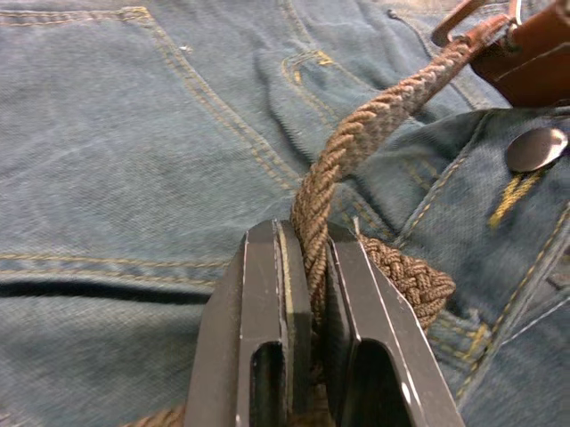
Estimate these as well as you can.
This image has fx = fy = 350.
The depth of the denim shorts at (134, 134) is 156 mm.
The dark-brown braided belt at (374, 121) has a depth from the camera of 86 mm.
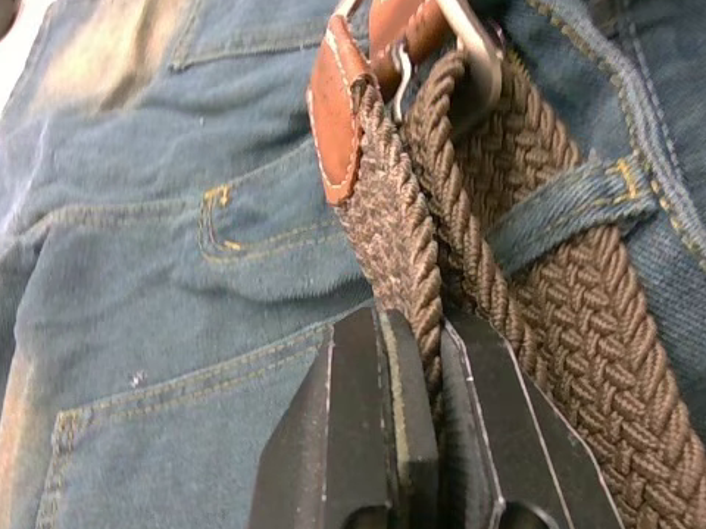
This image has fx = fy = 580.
The depth of the silver buckle at (461, 11) is 105 mm.
The spot at (71, 162) has a depth from the camera of 322 mm.
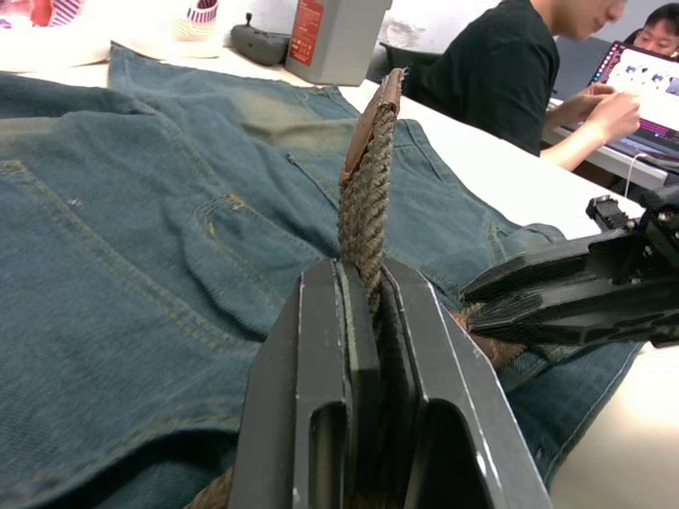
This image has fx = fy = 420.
The depth of the spot at (470, 297) is 182 mm.
The braided belt at (367, 191) has a depth from the camera of 92 mm.
